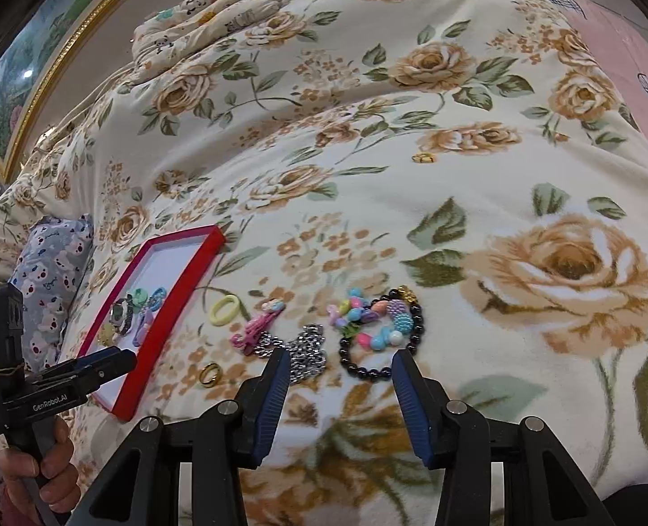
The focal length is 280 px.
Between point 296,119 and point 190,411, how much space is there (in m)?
0.589

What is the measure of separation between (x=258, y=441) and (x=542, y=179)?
32.1 cm

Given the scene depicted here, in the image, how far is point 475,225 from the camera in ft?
0.708

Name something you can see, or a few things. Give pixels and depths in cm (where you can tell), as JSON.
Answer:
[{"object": "blue printed pillow", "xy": [53, 263]}, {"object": "silver chain", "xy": [308, 351]}, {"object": "gold ring", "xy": [210, 374]}, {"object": "red-rimmed white box", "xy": [171, 303], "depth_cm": 29.8}, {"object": "pink clip", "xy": [254, 328], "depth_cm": 22.3}, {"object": "yellow hair tie", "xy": [224, 310]}]

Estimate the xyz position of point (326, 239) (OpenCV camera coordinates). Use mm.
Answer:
(2, -24, 288)

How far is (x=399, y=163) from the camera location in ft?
1.097

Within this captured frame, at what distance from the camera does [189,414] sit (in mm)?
182

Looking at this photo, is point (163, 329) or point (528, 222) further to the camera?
point (163, 329)

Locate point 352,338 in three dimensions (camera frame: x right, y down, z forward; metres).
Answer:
(0.020, 0.053, 0.188)

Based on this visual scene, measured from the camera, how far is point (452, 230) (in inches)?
8.76

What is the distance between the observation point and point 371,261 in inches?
9.31

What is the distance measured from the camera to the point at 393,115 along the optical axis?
17.88 inches

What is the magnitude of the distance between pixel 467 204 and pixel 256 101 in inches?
20.86

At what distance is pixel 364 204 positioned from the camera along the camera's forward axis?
11.77 inches

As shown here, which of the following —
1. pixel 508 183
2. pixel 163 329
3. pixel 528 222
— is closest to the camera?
pixel 528 222

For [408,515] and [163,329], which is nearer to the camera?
[408,515]

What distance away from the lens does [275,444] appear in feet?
0.470

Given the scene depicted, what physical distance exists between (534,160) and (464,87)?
0.987 ft
